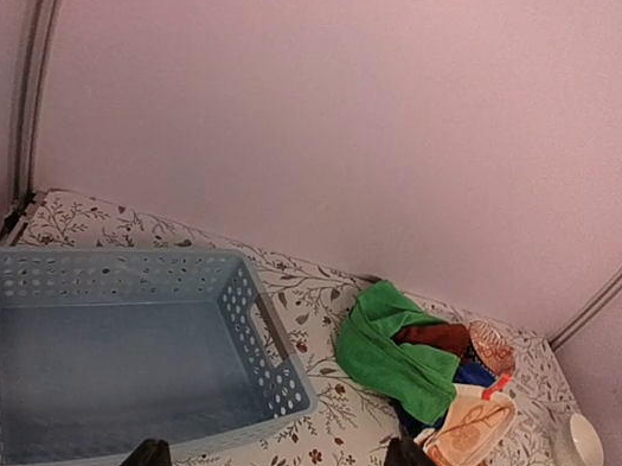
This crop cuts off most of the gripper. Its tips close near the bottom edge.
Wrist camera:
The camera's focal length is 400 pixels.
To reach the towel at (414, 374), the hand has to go right.
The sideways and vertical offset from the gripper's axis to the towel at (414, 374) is 16.3 cm to the right and 23.7 cm down.
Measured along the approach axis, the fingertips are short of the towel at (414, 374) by 28.6 cm.
